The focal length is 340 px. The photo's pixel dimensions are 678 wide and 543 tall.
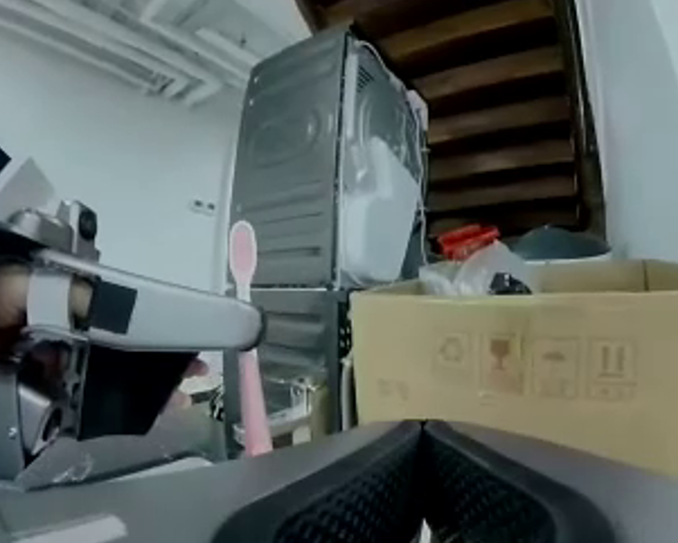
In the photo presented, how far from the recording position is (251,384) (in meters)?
0.173

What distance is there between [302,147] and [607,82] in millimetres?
1371

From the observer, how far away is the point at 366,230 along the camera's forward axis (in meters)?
0.932

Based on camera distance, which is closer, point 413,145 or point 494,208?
point 413,145

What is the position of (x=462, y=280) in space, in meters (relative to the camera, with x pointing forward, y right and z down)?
(0.624, 0.236, 0.020)

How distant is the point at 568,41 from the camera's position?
1173mm

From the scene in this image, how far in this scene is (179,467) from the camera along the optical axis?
55.8cm

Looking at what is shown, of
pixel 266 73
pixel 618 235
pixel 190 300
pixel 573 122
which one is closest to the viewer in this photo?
pixel 190 300

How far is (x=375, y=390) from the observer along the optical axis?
1.579 feet

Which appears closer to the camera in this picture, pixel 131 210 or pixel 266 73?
pixel 266 73

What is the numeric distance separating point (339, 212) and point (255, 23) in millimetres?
1778

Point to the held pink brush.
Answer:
[253,408]

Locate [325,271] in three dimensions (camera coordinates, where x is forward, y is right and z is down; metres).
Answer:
(0.908, -0.036, 0.000)

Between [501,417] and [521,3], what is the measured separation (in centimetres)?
178.1

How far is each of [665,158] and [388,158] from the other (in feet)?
2.544

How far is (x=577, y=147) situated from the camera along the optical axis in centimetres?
153.8

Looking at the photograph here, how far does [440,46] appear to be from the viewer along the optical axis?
1.465 meters

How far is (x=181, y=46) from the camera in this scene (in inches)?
76.55
